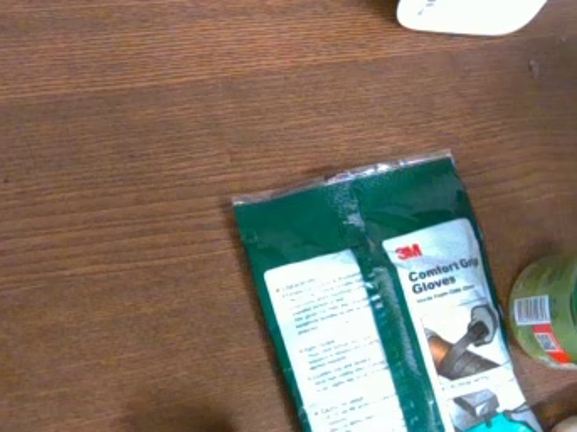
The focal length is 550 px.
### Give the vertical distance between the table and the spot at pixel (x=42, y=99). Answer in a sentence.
It's 0.0 inches up.

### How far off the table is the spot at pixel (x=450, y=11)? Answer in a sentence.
Its height is 0.9 inches.

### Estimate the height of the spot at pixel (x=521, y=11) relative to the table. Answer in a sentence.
It's 1.1 inches up.

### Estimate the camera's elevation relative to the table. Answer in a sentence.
It's 12.0 inches up.

